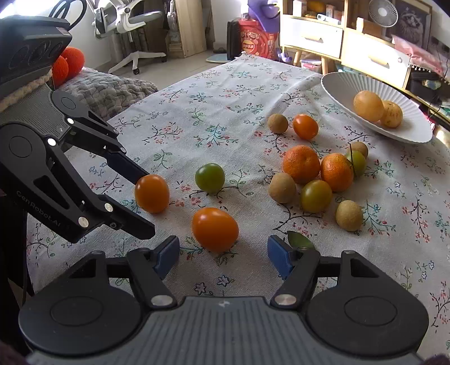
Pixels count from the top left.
deeper object, the plate vs the orange tomato near (215,229):
the plate
width of the green tomato near (209,177):
3 cm
gripper opening for the orange tomato near (215,229):
4 cm
the green tomato near (209,177) distance from the plate near (337,84):
29 cm
sensor-to-green tomato near (209,177) distance:
19 cm
